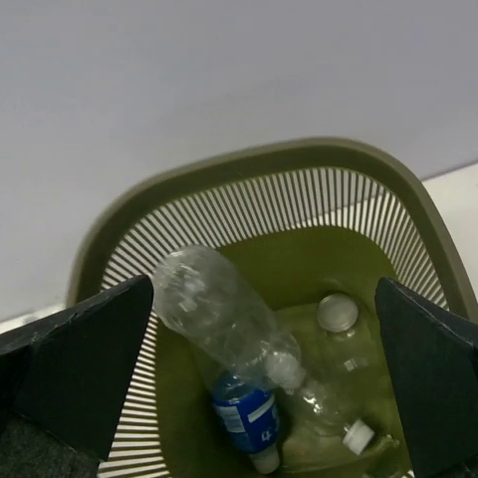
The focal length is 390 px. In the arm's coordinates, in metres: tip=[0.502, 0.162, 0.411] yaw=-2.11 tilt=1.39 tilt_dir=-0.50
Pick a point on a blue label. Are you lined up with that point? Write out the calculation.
Blue label: pixel (249, 417)
Going straight down, the gripper lands at: (335, 402)
Offset right in the image ≈ -0.082 m
Offset up in the image ≈ -0.021 m
Image right, in the arm's axes = (cos(yaw), sin(yaw)) = (cos(-2.11), sin(-2.11)) = (-0.513, -0.858)
Image up, in the arm's axes = (-sin(yaw), cos(yaw)) = (0.858, -0.513)
Move = offset right × image right + offset up × image up = -0.082 × (-0.513, -0.858) + (-0.021) × (0.858, -0.513) = (0.024, 0.081) m
Goal = tip + move = (0.502, 0.162) + (0.024, 0.081) = (0.526, 0.243) m
Length of the move = √(0.024² + 0.081²) = 0.084 m
Lined up (within 0.02 m)? 0.084 ≥ 0.02, so no
